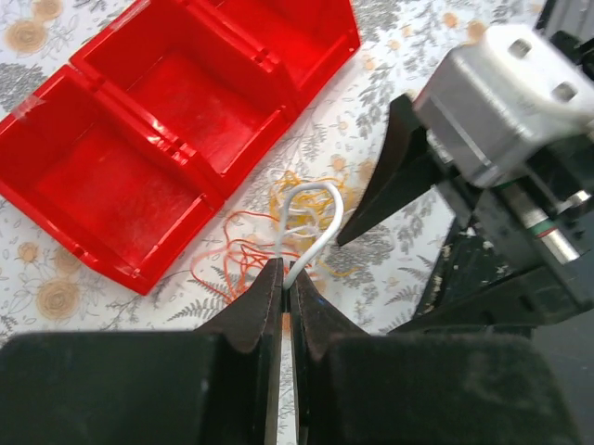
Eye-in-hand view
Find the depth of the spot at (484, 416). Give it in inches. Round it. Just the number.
1

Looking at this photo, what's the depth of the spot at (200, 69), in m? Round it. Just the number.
0.41

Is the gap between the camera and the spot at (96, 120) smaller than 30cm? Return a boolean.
false

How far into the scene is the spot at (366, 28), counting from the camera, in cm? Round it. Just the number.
46

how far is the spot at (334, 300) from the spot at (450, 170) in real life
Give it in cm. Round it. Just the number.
22

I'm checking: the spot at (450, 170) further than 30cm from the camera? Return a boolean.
false

